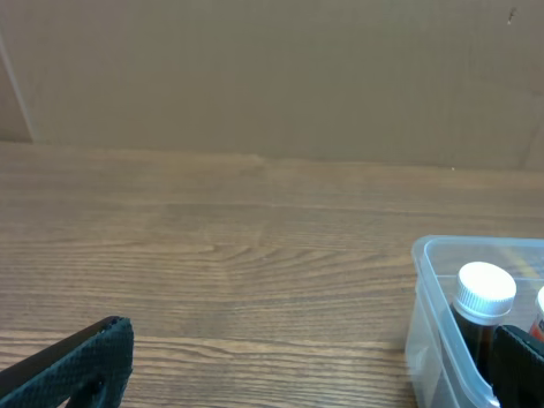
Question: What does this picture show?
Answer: A clear plastic bin holding white-capped bottles sits at the right of a wood-grain surface, with a plain brownish wall behind and black gripper fingers at the lower edges.

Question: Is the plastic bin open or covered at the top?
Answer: Open

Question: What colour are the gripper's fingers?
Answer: Black

Question: Quick sanity check: the cardboard wall at column 285, row 67 more than 100 cm out from the camera? Reply YES or NO.
Answer: NO

